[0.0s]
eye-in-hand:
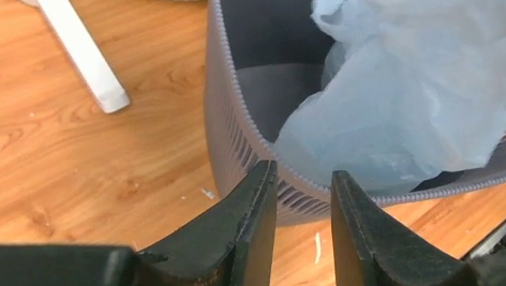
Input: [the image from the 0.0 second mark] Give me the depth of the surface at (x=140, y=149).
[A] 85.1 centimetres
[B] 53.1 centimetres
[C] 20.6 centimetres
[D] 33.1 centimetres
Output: B
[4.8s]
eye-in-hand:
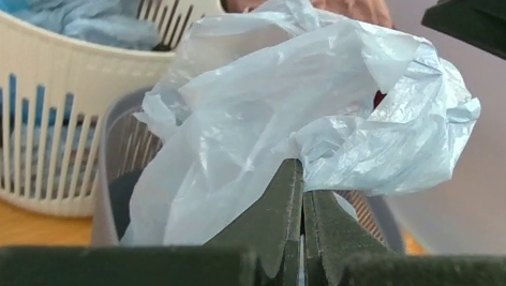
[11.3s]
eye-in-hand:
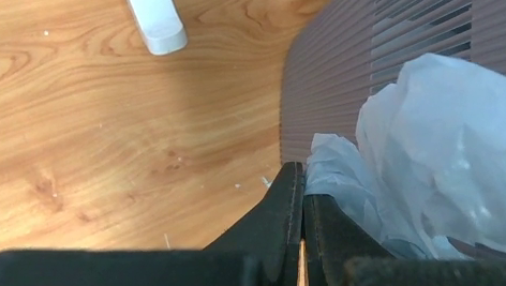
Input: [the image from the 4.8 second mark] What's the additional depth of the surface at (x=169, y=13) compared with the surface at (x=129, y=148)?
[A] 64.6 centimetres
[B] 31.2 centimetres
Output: B
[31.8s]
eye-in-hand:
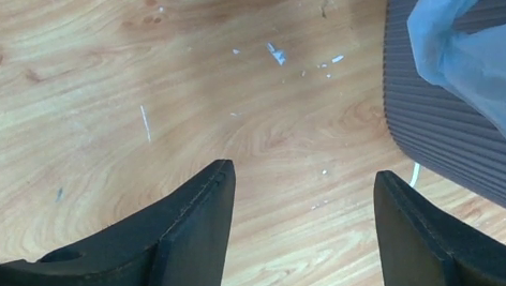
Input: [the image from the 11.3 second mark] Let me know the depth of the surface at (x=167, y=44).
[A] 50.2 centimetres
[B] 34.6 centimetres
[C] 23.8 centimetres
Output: B
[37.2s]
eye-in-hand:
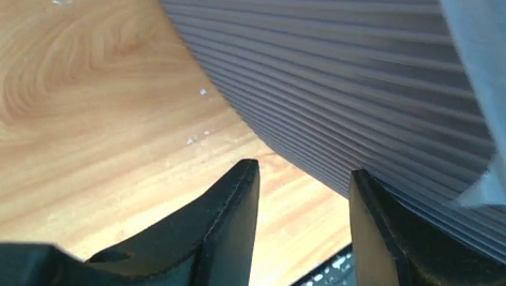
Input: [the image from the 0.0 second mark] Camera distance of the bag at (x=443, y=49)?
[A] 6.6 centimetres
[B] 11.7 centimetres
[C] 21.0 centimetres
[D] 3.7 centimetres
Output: B
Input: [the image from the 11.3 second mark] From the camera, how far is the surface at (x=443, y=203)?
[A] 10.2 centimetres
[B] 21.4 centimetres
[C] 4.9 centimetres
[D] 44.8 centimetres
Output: A
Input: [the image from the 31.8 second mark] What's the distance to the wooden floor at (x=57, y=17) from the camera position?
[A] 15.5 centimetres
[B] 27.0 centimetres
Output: B
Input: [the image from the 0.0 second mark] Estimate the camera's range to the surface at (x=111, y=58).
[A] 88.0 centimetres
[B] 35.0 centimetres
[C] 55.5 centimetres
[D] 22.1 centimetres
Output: C
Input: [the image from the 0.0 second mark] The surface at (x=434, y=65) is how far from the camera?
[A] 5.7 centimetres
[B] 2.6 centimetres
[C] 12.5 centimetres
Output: C
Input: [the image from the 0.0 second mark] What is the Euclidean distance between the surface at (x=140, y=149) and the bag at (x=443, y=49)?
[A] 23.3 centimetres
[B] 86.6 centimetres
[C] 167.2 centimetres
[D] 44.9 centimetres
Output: D
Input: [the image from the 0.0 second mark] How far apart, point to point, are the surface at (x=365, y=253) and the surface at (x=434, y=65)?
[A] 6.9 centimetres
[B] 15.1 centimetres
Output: A
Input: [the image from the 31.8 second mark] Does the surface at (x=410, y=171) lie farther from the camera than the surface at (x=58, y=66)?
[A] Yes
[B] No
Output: A
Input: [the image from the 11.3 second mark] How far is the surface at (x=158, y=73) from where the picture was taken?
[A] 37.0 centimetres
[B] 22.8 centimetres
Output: A
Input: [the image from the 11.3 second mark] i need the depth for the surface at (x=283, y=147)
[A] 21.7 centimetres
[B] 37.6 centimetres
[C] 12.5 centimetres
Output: B
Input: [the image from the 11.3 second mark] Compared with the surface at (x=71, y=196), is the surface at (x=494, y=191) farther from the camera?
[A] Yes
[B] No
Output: B
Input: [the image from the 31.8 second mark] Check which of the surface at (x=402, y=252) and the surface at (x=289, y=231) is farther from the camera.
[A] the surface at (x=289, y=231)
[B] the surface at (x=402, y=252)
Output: A
